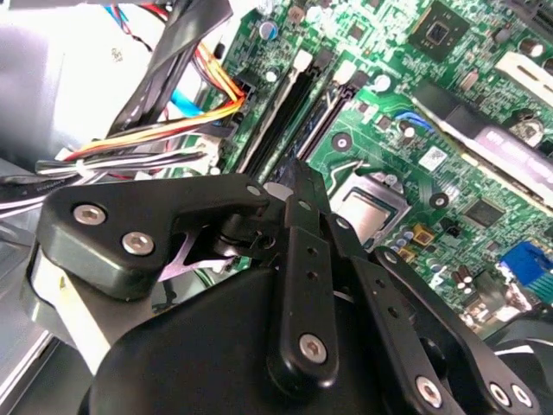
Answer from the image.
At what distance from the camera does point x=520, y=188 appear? 134 mm
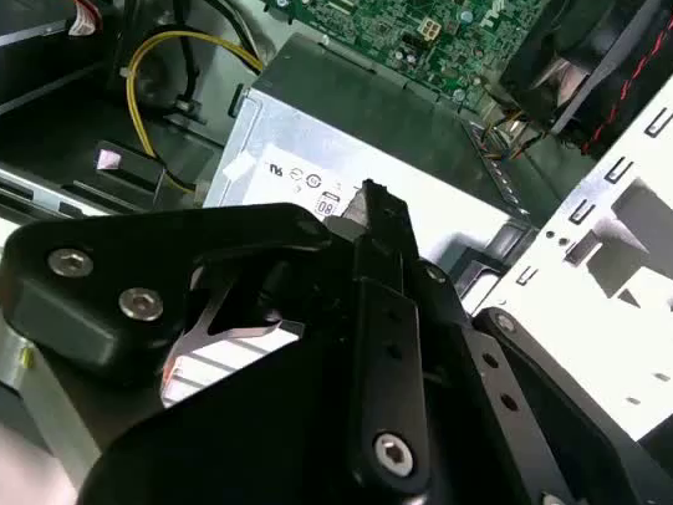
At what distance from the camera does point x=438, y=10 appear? 309 mm
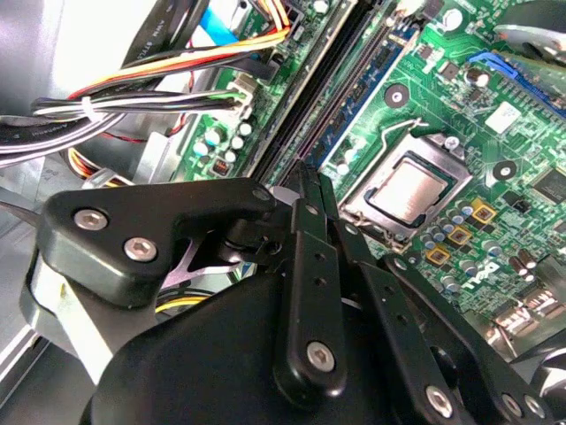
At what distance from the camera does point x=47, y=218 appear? 70 mm
